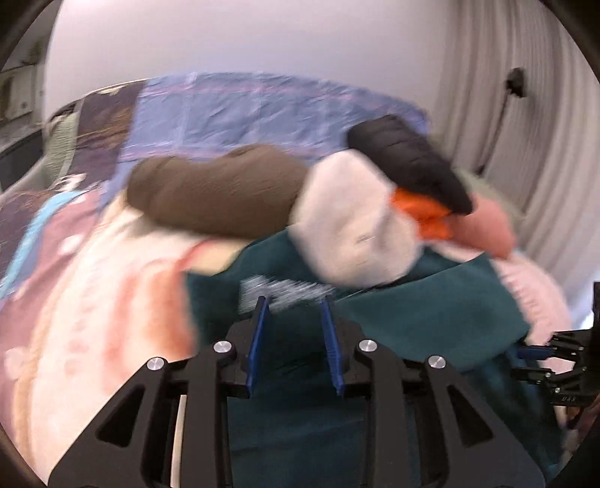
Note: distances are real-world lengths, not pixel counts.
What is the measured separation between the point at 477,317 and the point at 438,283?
0.281ft

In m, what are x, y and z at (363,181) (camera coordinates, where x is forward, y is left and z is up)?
(0.373, -0.112, 0.107)

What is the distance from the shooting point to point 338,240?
29.6 centimetres

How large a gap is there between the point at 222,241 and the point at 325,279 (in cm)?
17.6

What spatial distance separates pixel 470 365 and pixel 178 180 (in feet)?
1.650

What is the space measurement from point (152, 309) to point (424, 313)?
330mm

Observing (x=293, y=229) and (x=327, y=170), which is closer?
(x=293, y=229)

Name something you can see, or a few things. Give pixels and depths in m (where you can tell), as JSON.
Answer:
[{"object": "dark green sweatshirt", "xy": [432, 323], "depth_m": 0.241}, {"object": "patterned bedspread", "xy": [94, 300]}]

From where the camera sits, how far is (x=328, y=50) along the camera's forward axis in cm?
85.2

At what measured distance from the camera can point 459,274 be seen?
0.309 metres

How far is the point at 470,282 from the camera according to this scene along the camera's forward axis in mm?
297

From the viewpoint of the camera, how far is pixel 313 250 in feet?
0.896

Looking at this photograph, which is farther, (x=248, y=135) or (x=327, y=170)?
(x=248, y=135)

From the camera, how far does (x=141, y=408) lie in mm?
41

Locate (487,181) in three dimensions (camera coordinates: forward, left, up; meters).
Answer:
(0.911, -1.052, 0.346)

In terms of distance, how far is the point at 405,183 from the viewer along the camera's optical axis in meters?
0.401

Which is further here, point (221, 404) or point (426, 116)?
point (426, 116)

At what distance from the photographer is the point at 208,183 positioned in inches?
12.86
